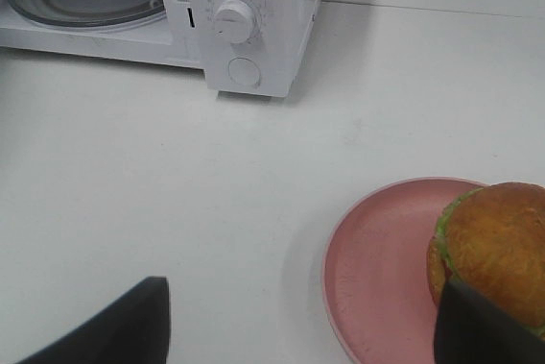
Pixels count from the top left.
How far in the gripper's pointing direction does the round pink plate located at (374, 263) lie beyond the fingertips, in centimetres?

24.2 cm forward.

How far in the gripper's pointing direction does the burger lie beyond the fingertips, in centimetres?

14.5 cm forward.

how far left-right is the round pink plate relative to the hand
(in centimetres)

It's 6.0 cm right.

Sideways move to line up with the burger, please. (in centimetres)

Roughly 12.9 cm right for the burger.

